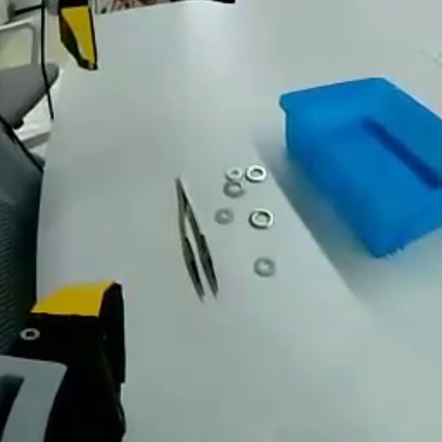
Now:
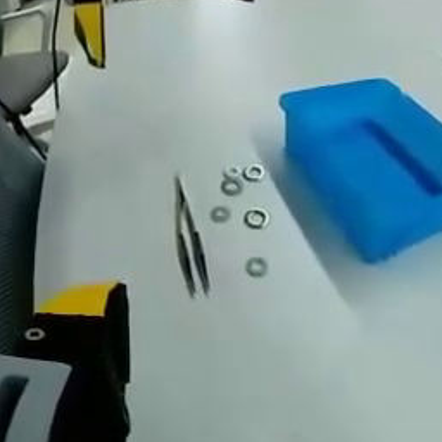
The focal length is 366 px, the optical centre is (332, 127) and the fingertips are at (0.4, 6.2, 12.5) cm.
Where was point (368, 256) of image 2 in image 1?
[376, 251]
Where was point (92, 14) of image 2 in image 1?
[81, 17]
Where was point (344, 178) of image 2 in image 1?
[349, 174]
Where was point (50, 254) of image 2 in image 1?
[51, 261]
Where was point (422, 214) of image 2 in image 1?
[425, 208]
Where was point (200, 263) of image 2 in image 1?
[207, 266]
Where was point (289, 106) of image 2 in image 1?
[289, 106]
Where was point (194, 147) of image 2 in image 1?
[193, 151]
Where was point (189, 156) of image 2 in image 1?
[188, 159]
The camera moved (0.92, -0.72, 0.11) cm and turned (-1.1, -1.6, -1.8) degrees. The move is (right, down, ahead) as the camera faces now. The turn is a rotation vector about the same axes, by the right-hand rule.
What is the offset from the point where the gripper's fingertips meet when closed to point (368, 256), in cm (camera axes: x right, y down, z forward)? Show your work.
Match in image 1: (376, 251)
Lens distortion: small
Without the rotation = (376, 251) rotated by (1.1, 1.6, 1.8) degrees = (382, 245)
Parallax in x = 382 - 368 = 14 px
Pixels from centre = 382 - 332 = 50 px
Depth = (focal length * move right - pixels from centre * move ahead) / parallax = (366 * 0.92 - 50 * 0.11) / 14 = (336.72 - 5.5) / 14 = 331.22 / 14 = 23.7 cm
Right of the camera ≈ 2.5 cm
Down from the camera ≈ 8.8 cm
Offset = (right, down, depth) - fingertips = (2.5, 8.8, 23.7) - (0.4, 6.2, 12.5) = (2.1, 2.6, 11.2) cm
Between the fingers? no
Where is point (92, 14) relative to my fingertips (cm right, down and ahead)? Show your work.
Match in image 1: (81, 17)
Lens distortion: too large to triangulate
Depth by eye ≈ 20.8 cm
Right of the camera ≈ -16.9 cm
Down from the camera ≈ -7.9 cm
Offset = (right, down, depth) - fingertips = (-16.9, -7.9, 20.8) - (0.4, 6.2, 12.5) = (-17.3, -14.1, 8.3) cm
Between the fingers? no
